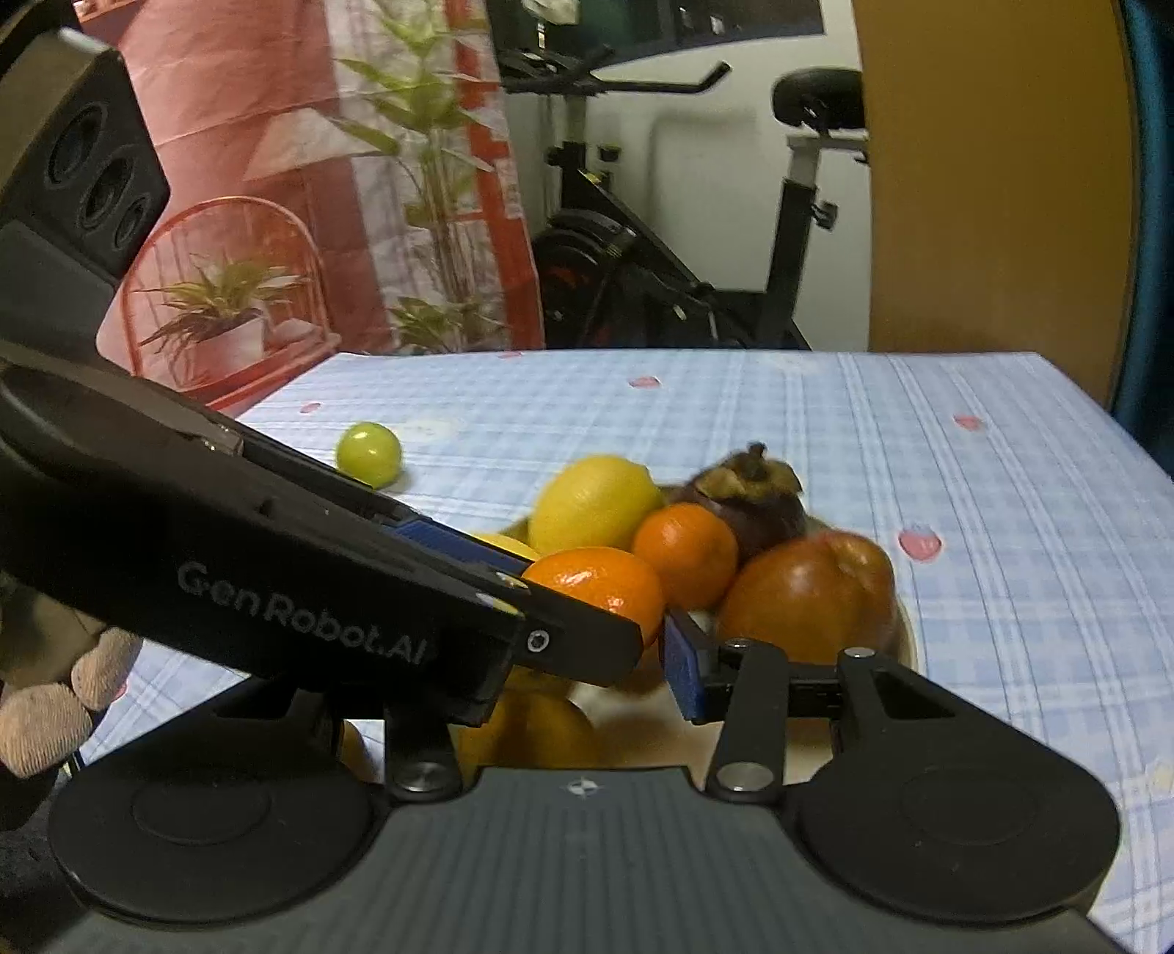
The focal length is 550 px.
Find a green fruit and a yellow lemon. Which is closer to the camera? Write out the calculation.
Green fruit: pixel (368, 452), depth: about 33.9 cm
Yellow lemon: pixel (596, 505), depth: about 21.9 cm
Comparison: 21.9 < 33.9
Answer: yellow lemon
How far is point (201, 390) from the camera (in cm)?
81.9
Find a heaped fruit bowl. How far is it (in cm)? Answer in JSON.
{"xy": [642, 730], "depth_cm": 17.5}
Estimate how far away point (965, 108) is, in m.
0.334
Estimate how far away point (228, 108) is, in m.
0.641
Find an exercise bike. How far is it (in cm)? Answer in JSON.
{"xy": [613, 286], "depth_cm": 120.6}
